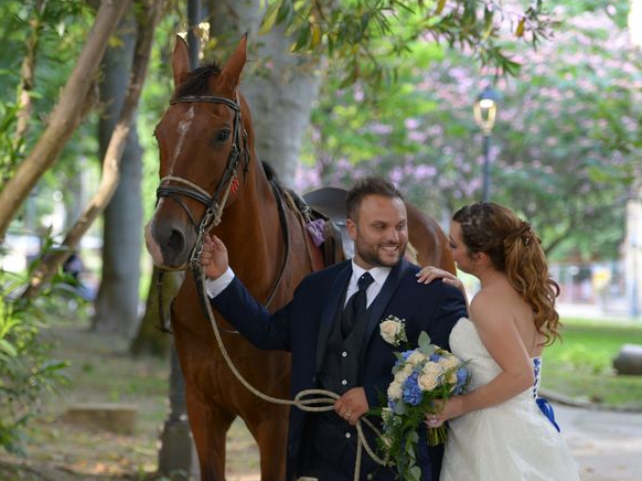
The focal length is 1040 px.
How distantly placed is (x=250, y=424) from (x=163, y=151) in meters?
1.38

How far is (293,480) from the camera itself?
4.23 metres

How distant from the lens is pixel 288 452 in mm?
4192

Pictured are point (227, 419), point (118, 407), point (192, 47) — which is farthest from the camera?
point (118, 407)

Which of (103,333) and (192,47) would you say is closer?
(192,47)

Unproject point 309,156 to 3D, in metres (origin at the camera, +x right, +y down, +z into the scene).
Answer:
(-0.22, -1.58, 19.46)

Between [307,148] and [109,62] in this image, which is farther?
[307,148]

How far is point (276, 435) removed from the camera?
472cm

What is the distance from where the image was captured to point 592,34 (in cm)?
2270

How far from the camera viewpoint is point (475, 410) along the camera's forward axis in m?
3.82

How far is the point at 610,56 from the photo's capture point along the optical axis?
22.2m

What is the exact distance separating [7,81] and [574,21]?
44.3 ft

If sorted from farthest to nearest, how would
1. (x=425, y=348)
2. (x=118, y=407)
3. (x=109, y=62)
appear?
(x=109, y=62)
(x=118, y=407)
(x=425, y=348)

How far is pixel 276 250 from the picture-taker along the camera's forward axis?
495cm

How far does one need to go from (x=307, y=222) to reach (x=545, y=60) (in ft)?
63.5

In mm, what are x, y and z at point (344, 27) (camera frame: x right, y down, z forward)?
(147, -1326, 6459)

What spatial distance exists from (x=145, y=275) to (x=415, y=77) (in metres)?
33.1

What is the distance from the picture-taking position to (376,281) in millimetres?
4045

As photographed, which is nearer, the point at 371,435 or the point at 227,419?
the point at 371,435

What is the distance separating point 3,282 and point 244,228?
9.93 feet

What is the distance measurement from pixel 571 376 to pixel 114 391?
25.2 ft

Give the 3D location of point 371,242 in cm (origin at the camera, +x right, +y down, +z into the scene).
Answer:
(19, 1, 396)

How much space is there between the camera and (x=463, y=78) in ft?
84.8
